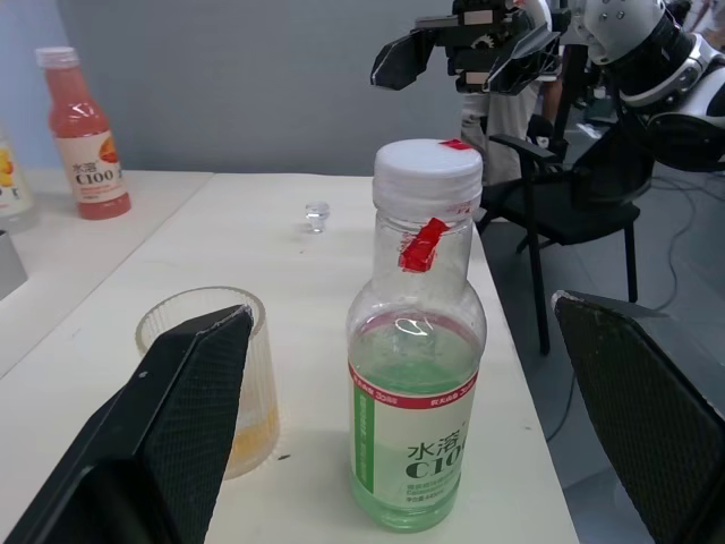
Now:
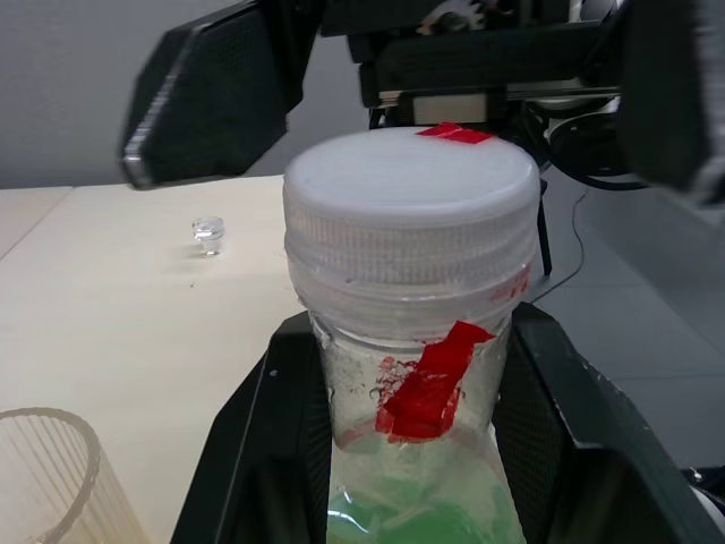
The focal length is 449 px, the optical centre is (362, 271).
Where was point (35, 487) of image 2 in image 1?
hidden
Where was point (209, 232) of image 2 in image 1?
[317, 214]
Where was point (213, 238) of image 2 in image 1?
[320, 219]
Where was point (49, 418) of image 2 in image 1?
[235, 292]
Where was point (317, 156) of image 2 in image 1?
[403, 150]
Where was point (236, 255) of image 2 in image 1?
[335, 234]
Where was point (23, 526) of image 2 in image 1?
hidden
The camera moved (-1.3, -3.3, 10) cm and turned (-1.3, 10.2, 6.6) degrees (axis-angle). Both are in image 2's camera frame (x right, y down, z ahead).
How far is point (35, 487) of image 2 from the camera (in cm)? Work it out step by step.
In image 1: hidden, so can't triangulate
Estimated depth ~ 16.1 cm
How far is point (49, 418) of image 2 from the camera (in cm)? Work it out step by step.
In image 1: (235, 292)
Lens distortion: small
With the camera's turn undone = (235, 292) rotated by (1.3, -10.2, -6.6) degrees = (146, 303)
Disparity in y = 303 - 418 = -115 px
Pixels from centre = 303 - 271 = 32 px
Depth = (focal length * move down - pixels from centre * move ahead) / disparity = (449 * (-3.3) - 32 * 10) / (-115) = (-1481.7 - 320) / (-115) = -1801.7 / (-115) = 15.7 cm
